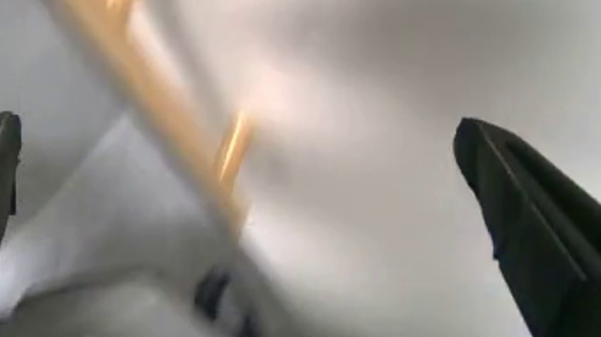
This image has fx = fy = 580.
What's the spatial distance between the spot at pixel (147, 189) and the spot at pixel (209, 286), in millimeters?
Around 196 mm.

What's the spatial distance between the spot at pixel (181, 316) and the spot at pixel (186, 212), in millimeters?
Around 174 mm.

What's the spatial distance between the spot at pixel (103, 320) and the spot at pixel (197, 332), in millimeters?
Around 123 mm.

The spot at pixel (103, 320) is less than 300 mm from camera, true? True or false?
False.

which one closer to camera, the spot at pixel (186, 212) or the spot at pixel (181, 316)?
The spot at pixel (181, 316).

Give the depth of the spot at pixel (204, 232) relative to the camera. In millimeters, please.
Around 829 mm.

